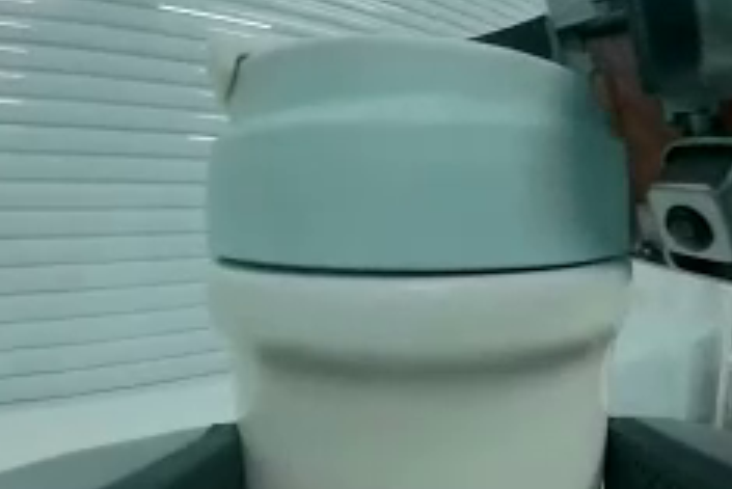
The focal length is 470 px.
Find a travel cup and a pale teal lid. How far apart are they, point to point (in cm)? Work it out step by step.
Travel cup: at (422, 347), depth: about 5.9 cm
Pale teal lid: at (422, 154), depth: about 6.0 cm
Gap across the image: about 2.5 cm
Depth gap = 6.0 - 5.9 = 0.1 cm
Total distance = sqrt(gap across the image^2 + depth gap^2) = sqrt(2.5^2 + 0.1^2) = 2.5 cm
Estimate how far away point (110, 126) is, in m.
0.363
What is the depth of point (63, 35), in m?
0.332
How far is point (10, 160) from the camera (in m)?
0.311
